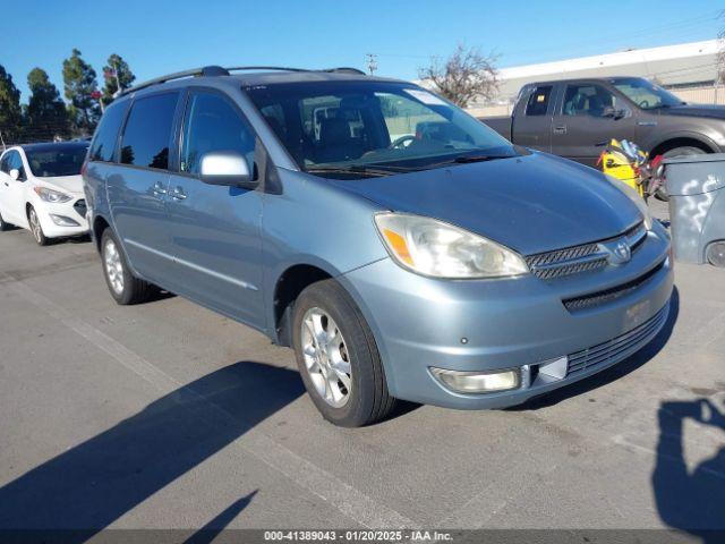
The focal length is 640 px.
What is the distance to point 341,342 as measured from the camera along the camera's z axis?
10.6ft

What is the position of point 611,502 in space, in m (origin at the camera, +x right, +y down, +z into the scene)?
(1.02, 0.95, 2.62)

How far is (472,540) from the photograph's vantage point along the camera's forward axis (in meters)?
2.48

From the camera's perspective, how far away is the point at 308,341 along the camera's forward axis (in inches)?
136

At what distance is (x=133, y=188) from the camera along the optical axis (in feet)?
16.7

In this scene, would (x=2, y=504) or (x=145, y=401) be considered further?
(x=145, y=401)

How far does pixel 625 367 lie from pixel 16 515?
331 centimetres

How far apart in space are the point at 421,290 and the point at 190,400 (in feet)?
6.15

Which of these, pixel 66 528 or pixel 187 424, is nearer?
pixel 66 528

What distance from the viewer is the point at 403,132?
168 inches

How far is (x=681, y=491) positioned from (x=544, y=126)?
8.31 meters

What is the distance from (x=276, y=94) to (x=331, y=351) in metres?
1.71

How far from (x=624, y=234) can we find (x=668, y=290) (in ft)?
1.72

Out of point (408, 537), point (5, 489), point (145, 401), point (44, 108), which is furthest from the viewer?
point (44, 108)

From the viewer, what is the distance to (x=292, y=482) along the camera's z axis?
2.96m

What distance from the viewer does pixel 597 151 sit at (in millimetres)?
9531

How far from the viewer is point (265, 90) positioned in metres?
3.99

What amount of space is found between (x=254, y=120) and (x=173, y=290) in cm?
177

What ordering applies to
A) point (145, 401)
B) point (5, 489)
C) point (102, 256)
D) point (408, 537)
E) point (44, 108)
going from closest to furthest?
point (408, 537) < point (5, 489) < point (145, 401) < point (102, 256) < point (44, 108)

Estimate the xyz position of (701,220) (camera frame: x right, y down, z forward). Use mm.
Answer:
(3067, -466, 5758)

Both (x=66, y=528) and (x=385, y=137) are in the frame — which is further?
(x=385, y=137)

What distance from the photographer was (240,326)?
520 centimetres

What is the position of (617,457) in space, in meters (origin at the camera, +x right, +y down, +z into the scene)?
(1.17, 0.85, 2.93)
